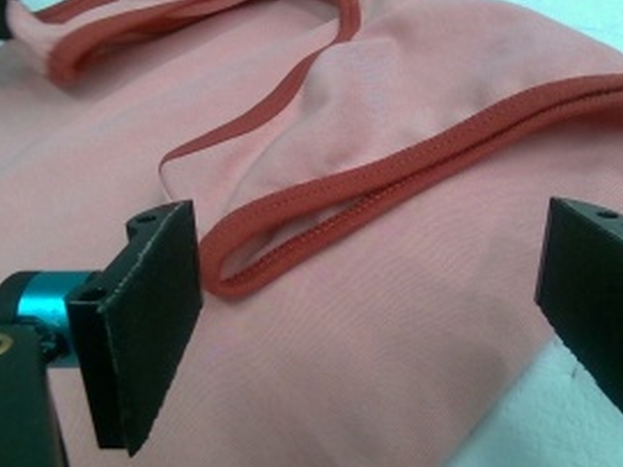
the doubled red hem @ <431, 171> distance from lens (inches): 6
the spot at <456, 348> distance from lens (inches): 5
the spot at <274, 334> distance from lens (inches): 5
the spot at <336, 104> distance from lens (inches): 7
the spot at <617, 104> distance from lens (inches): 5
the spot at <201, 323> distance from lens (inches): 5
